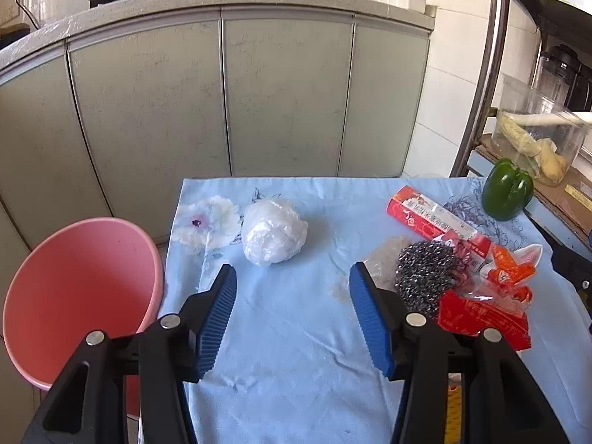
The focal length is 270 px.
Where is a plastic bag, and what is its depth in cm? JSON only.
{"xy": [273, 233], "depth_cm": 23.3}
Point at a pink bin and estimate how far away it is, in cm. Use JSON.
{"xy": [96, 275], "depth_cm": 30.1}
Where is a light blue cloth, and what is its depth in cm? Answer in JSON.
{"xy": [293, 395], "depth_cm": 16.1}
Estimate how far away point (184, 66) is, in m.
0.566
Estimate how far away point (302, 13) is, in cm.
60.4
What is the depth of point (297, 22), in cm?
61.6
